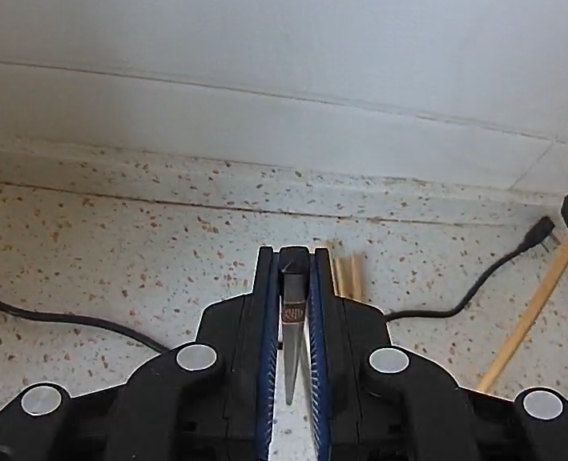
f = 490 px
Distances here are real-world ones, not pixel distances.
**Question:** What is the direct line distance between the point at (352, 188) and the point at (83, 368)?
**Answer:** about 25.9cm

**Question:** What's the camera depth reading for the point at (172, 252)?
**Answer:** about 40.9cm

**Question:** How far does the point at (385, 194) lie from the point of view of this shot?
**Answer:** about 41.8cm

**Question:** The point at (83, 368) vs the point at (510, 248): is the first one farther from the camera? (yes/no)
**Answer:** no

